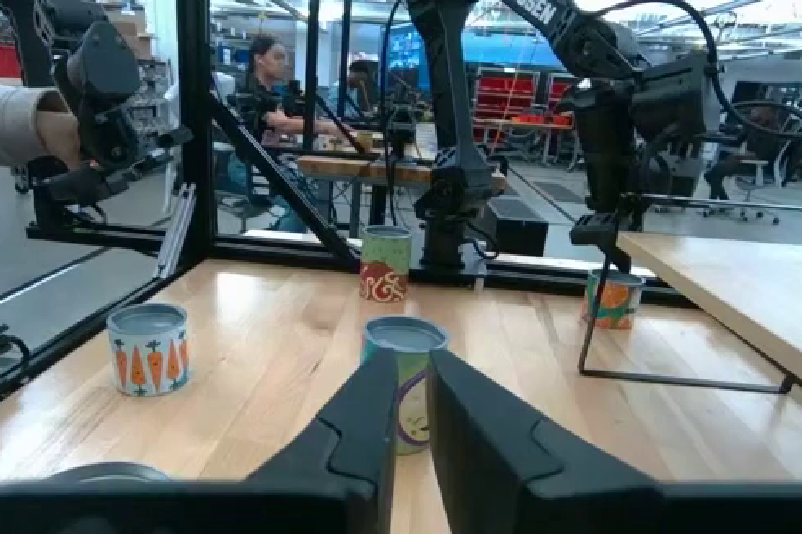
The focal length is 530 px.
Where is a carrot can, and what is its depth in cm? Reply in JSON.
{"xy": [147, 331], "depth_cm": 43.2}
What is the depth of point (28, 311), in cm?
248.9
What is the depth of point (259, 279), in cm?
71.8
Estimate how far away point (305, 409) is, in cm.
43.3
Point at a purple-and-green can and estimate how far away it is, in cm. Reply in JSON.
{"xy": [411, 336], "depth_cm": 38.8}
